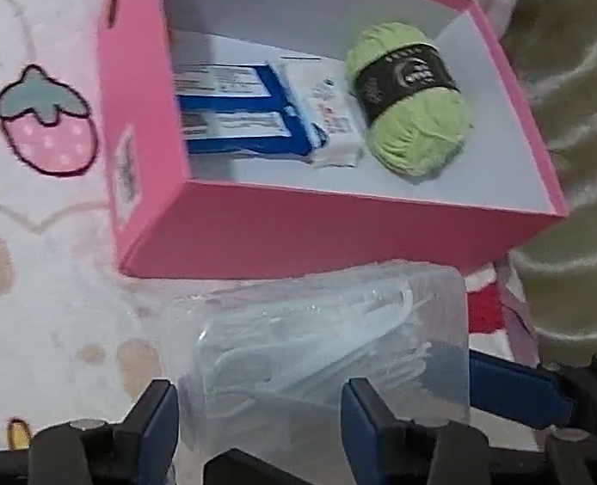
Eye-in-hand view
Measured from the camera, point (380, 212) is 13.5 inches away.
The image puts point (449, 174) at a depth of 20.5 inches.
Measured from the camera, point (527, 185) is 17.8 inches away.
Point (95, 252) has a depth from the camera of 13.8 inches.
